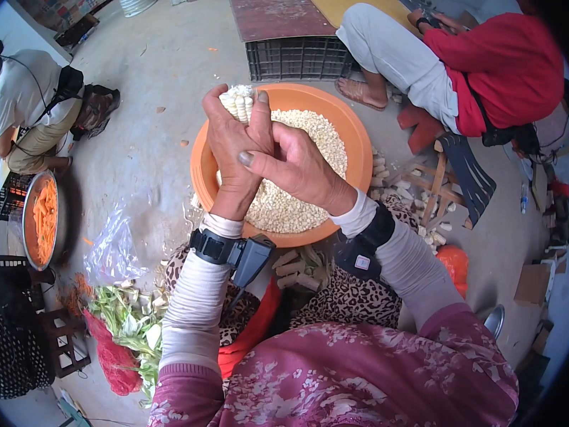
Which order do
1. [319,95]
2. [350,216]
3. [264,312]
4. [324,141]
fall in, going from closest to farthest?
[350,216], [264,312], [319,95], [324,141]

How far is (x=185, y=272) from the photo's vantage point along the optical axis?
0.24m

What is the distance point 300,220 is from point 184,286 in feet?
1.40

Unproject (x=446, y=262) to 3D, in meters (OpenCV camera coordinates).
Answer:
(0.650, 0.194, 0.677)

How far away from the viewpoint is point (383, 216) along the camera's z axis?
0.25 m

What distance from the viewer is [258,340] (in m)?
0.34

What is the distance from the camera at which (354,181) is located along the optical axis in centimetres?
63.2

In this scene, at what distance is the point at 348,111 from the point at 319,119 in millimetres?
114

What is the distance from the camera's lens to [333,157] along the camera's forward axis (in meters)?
0.68

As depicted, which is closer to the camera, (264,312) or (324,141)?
(264,312)

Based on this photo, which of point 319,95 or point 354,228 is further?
point 319,95

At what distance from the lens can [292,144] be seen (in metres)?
0.22

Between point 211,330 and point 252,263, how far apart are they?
117 mm

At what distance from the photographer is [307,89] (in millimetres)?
598

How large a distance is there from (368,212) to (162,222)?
744mm

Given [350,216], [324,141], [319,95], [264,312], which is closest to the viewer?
[350,216]

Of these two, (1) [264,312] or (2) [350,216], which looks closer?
(2) [350,216]

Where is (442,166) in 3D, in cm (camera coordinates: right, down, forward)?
(48.5, -13.7, 52.8)

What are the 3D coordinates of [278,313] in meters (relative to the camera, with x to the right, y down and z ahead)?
(-0.011, 0.239, 0.482)

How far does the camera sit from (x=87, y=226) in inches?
28.66

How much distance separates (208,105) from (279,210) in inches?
17.54

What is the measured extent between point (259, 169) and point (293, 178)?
3.6 cm

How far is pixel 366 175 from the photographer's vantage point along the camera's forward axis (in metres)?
0.58
